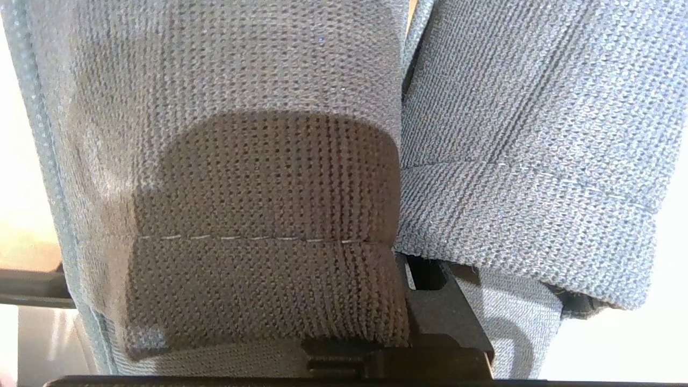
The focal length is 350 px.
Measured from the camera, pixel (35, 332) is 294 millimetres away.
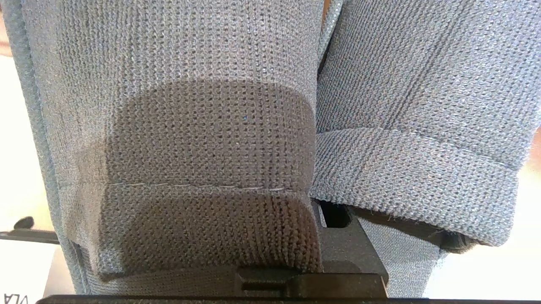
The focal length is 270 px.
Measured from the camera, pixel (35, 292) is 340 millimetres away.
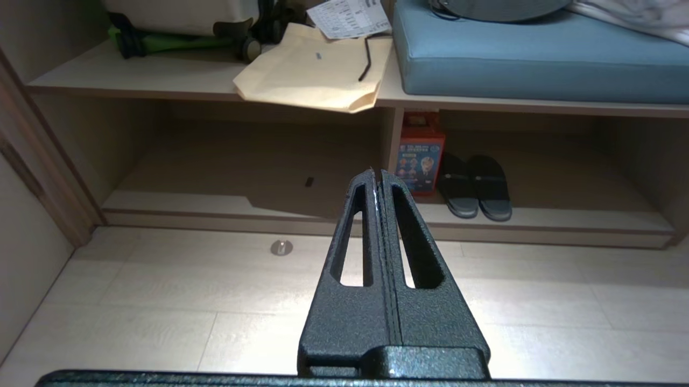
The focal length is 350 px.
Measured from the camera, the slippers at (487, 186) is 1021 millimetres away.
